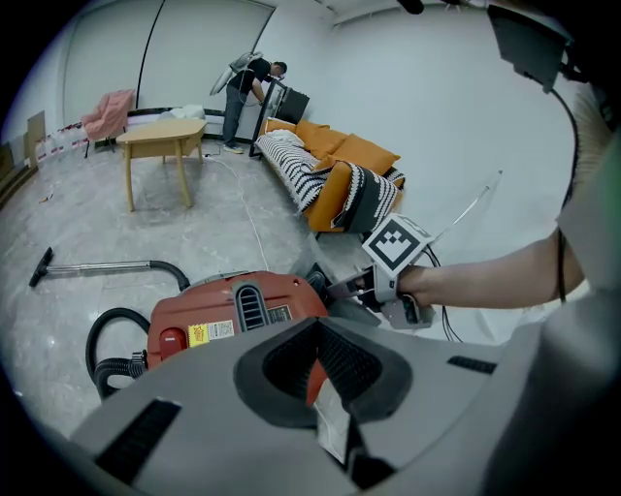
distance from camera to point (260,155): 1792 mm
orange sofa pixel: (339,165)
